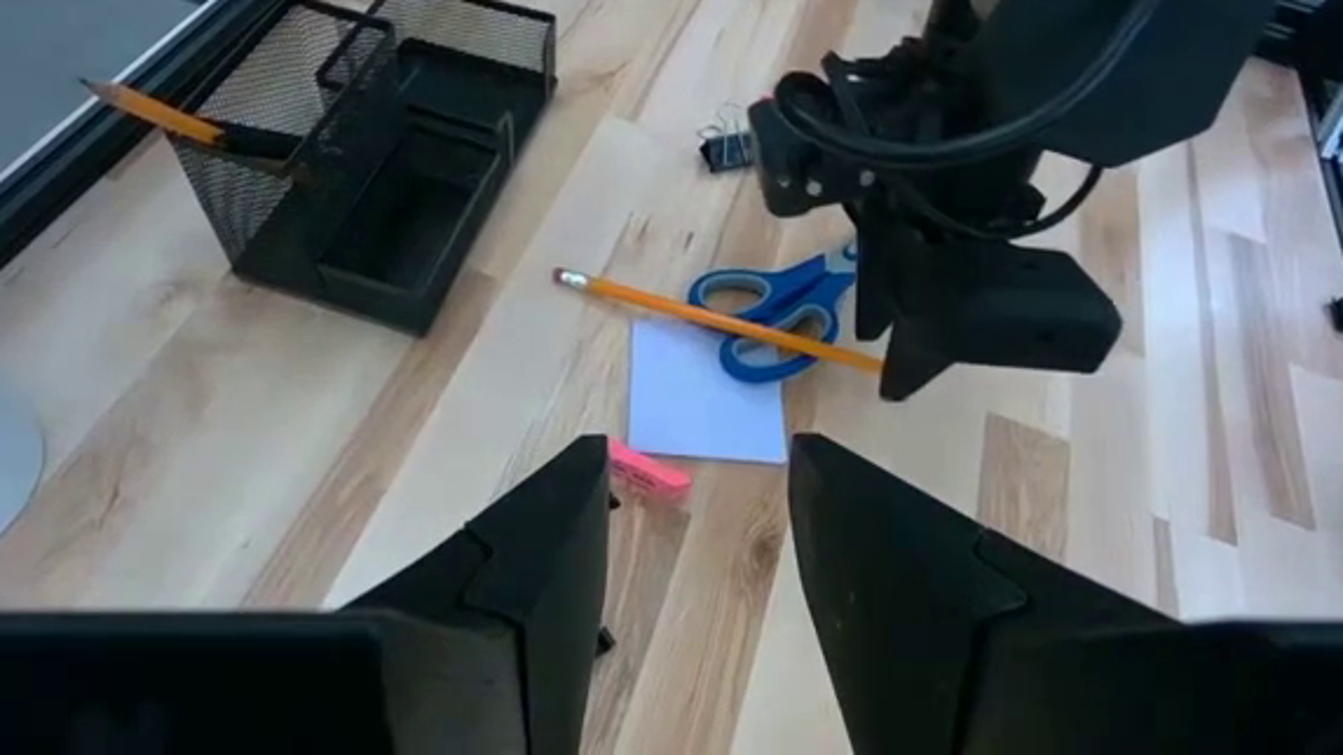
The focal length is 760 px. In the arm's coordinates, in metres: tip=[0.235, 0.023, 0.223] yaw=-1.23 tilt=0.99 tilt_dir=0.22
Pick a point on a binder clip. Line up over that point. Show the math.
Binder clip: pixel (725, 146)
Where the gripper would land: (565, 737)
Offset right in the image ≈ 0.081 m
Offset up in the image ≈ 0.326 m
Image right, in the arm's axes = (cos(yaw), sin(yaw)) = (cos(-1.23), sin(-1.23)) = (0.334, -0.942)
Image up, in the arm's axes = (-sin(yaw), cos(yaw)) = (0.942, 0.334)
Move = offset right · image right + offset up · image up = 0.081 · (0.334, -0.942) + 0.326 · (0.942, 0.334) = (0.334, 0.033) m
Goal = tip + move = (0.235, 0.023) + (0.334, 0.033) = (0.569, 0.056) m
Distance to move = √(0.334² + 0.033²) = 0.336 m
Lined up already (within 0.02 m)? 0.336 ≥ 0.02, so no
